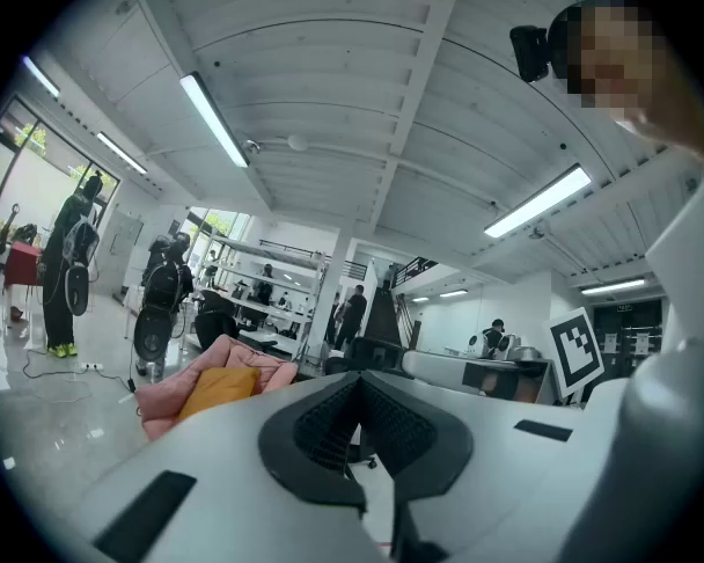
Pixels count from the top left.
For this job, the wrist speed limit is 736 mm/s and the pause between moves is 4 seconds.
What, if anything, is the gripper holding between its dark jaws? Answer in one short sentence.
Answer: The gripper doesn't appear to be holding anything.
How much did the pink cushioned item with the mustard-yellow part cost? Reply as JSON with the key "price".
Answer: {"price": "can't tell from the photo"}
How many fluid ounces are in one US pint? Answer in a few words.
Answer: 16 fluid ounces
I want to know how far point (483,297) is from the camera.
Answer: The distance from the camera to point (483,297) comes out to 3.85m.
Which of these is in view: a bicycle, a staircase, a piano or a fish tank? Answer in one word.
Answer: Staircase
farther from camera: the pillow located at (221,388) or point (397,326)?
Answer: Of the pillow located at (221,388) and point (397,326), the more distant from the viewpoint is point (397,326).
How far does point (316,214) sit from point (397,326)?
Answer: Measured in 3D, the distance from point (397,326) to point (316,214) is 4.61m.
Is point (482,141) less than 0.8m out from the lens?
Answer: No
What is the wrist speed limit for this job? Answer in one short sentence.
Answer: The wrist speed limit is 736 mm/s.
